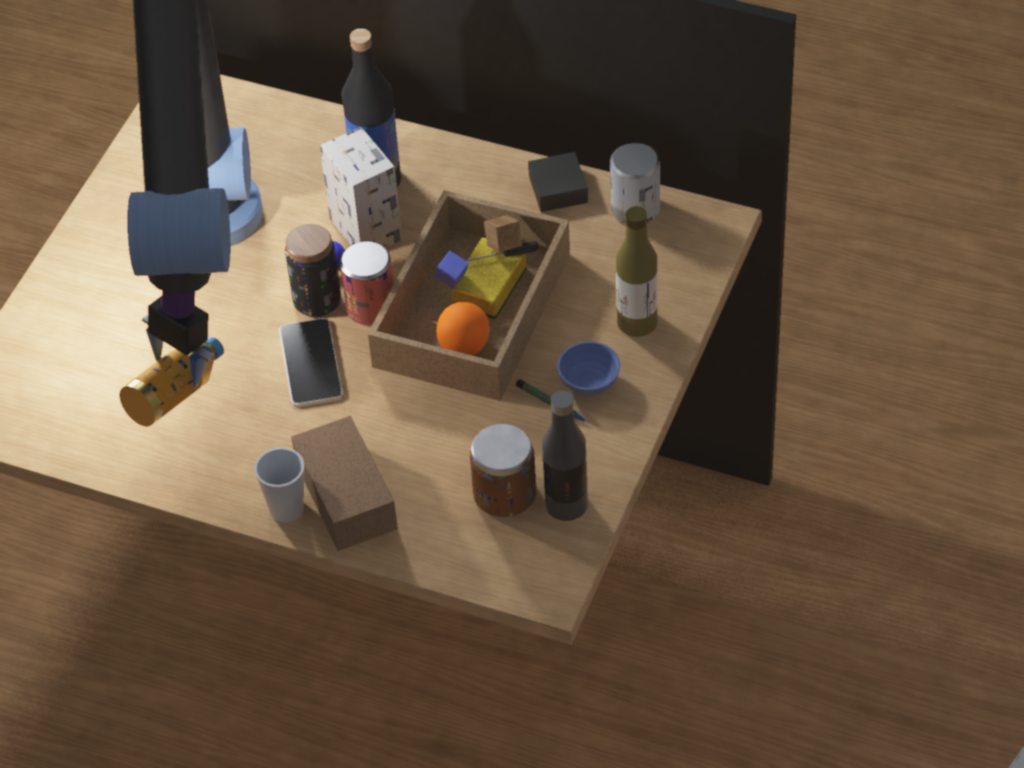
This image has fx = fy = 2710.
how far apart the jar near (312, 270) and the phone near (310, 362)
Answer in cm. Answer: 13 cm
Is pixel (87, 712) at a shallower depth than pixel (373, 538)? Yes or no? Answer: no
For this image, determine the depth of the screwdriver near (514, 251). Answer in cm. Answer: 401 cm
Find the distance between the phone near (310, 362) and the camera. Answer in cm. Answer: 395 cm
Say whether the jar near (312, 270) is located less than 500 cm from the camera that shot this. Yes or no? Answer: yes
